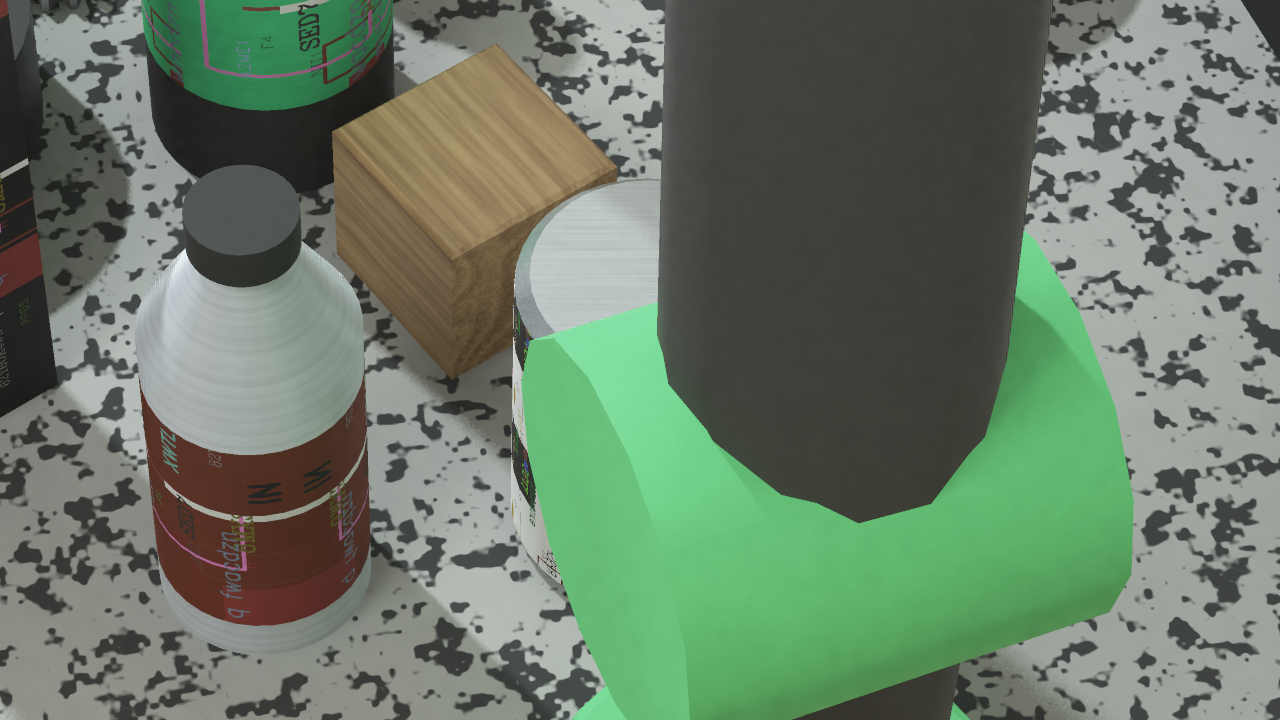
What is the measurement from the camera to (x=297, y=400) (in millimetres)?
1046

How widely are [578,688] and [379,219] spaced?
0.154 meters

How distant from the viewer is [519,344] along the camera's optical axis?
3.566 ft

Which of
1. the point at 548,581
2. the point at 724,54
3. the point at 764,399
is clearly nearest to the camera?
the point at 724,54

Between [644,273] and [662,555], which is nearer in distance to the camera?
[662,555]

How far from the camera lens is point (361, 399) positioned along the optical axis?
3.532 ft

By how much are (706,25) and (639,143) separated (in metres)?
0.462

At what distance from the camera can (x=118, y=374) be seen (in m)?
1.191

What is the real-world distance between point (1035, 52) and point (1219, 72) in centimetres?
48.9

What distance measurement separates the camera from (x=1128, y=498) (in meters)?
0.905

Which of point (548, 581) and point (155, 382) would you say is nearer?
point (155, 382)

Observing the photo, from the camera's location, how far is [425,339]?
119.4 centimetres

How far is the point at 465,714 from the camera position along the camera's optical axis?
3.685 ft

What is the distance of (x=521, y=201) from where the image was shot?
1160mm

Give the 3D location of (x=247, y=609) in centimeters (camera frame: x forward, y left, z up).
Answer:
(111.5, 10.9, -6.9)

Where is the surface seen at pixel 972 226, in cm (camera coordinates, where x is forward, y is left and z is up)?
(82.3, -6.8, 2.7)

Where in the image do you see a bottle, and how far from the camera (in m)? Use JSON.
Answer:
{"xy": [255, 422], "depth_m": 1.046}

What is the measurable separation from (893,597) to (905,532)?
1.6cm
